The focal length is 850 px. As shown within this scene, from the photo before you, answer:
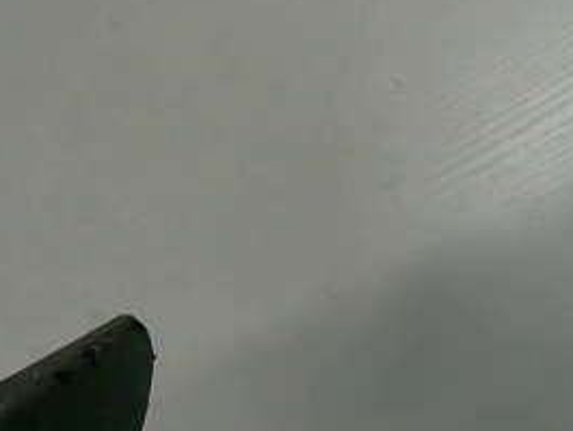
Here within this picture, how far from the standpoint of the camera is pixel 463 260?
305mm

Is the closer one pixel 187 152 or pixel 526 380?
pixel 526 380

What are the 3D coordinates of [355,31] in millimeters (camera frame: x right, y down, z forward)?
(26, -68, 314)

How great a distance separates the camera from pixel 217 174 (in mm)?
333

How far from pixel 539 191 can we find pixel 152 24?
0.162 metres

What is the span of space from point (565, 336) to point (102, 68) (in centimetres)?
20.5

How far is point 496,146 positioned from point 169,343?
0.484ft

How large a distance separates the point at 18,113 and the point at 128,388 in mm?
243

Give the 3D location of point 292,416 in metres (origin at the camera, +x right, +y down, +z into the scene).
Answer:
(0.003, 0.076, 0.328)

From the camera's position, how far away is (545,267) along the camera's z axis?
29.5cm

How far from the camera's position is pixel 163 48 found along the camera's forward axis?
33.8cm

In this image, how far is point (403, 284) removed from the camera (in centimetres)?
31.2

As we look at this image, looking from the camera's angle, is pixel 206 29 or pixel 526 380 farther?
pixel 206 29

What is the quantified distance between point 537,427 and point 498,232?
72 mm

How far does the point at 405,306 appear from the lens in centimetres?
31.2

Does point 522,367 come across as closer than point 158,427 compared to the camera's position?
Yes

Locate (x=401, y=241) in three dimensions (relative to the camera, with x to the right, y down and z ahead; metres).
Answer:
(0.043, 0.010, 0.312)

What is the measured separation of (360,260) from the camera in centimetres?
31.7

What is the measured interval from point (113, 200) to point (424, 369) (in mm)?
138

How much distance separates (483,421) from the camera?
1.000 feet

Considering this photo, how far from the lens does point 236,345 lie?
0.334 m
